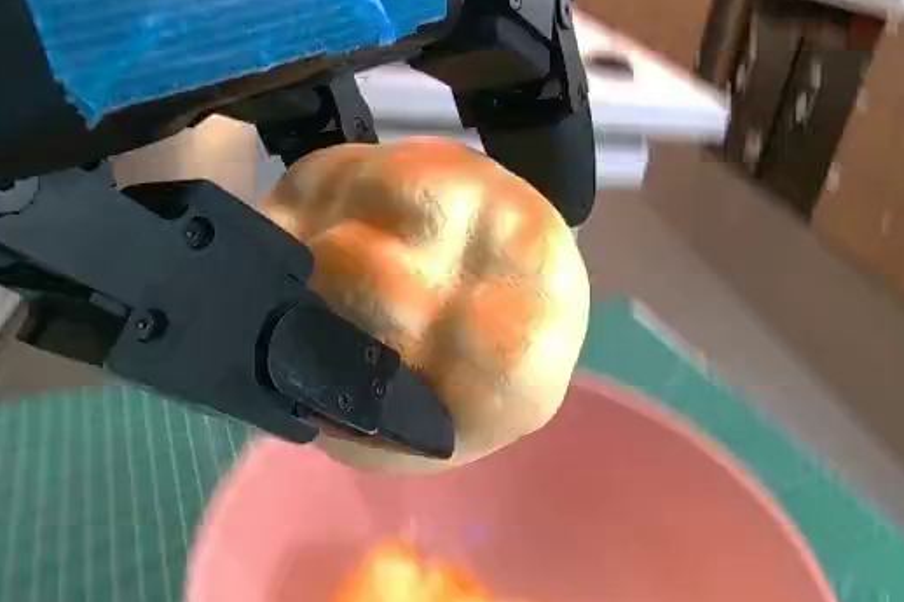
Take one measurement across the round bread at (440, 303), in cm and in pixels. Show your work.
Physical size ≈ 6.1 cm
Endpoints: (401, 141), (477, 457)
Size in pixels = √((477 - 401)² + (457 - 141)²) = 325 px
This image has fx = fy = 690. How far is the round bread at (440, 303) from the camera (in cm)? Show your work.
Distance from the camera = focal length × physical size / size in pixels = 690 × 6.1 / 325 = 13.0 cm
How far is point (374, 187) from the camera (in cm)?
12.5
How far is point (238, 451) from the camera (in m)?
0.352
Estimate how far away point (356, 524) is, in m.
0.250
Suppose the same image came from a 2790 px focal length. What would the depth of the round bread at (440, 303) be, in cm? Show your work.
Distance from the camera = focal length × physical size / size in pixels = 2790 × 6.1 / 325 = 52.4 cm
